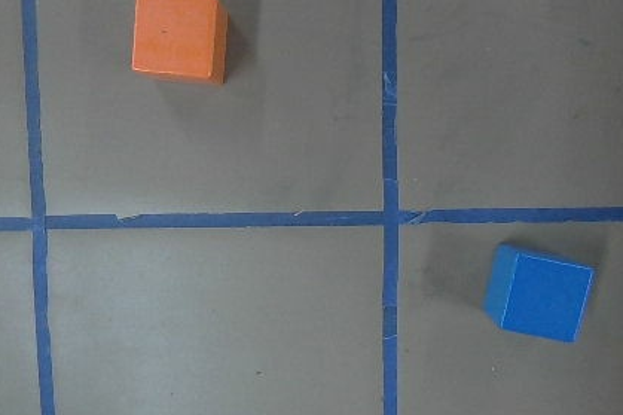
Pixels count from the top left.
**Would shoving the blue block at (x=537, y=290) leftward bring it closer to the middle of the picture? Return JSON.**
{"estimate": "yes"}

**Is the blue block at (x=537, y=290) closer to the image's left edge than to its right edge? Return JSON.**
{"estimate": "no"}

